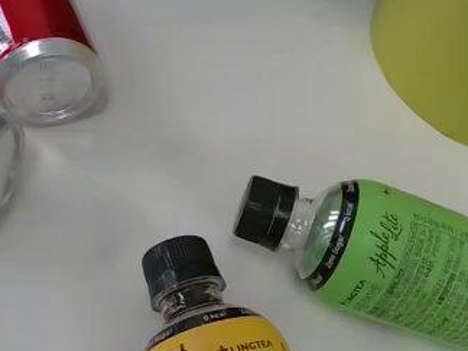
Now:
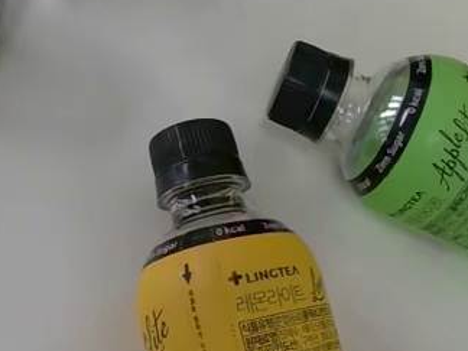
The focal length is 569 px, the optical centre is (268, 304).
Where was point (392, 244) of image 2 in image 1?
[347, 332]
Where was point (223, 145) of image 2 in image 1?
[201, 254]
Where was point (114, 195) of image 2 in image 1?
[111, 306]
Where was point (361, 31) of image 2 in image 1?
[302, 169]
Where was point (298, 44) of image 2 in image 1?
[254, 178]
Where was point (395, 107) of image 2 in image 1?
[334, 219]
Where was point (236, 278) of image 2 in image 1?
[223, 350]
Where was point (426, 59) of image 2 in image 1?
[354, 182]
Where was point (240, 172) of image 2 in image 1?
[217, 274]
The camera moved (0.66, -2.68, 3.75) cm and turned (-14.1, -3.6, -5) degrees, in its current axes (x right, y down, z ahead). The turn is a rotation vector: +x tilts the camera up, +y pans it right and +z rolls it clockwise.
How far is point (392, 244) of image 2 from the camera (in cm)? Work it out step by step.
In image 1: (347, 332)
Lens distortion: small
With the camera's turn undone = (347, 332) rotated by (14.1, 3.6, 5) degrees = (389, 199)
Shift in y = 199 - 244 = -45 px
Pixels from centre = 199 - 304 = -105 px
Depth = (focal length * move down - pixels from centre * move ahead) / shift = (569 * (-2.68) - (-105) * 3.75) / (-45) = (-1524.92 - (-393.75)) / (-45) = -1131.17 / (-45) = 25.1 cm
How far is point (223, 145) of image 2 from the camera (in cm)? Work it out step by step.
In image 1: (201, 254)
Lens distortion: small
With the camera's turn undone = (201, 254) rotated by (14.1, 3.6, 5) degrees = (246, 103)
Shift in y = 103 - 145 = -42 px
Pixels from centre = 103 - 304 = -201 px
Depth = (focal length * move down - pixels from centre * move ahead) / shift = (569 * (-2.68) - (-201) * 3.75) / (-42) = (-1524.92 - (-753.75)) / (-42) = -771.17 / (-42) = 18.4 cm
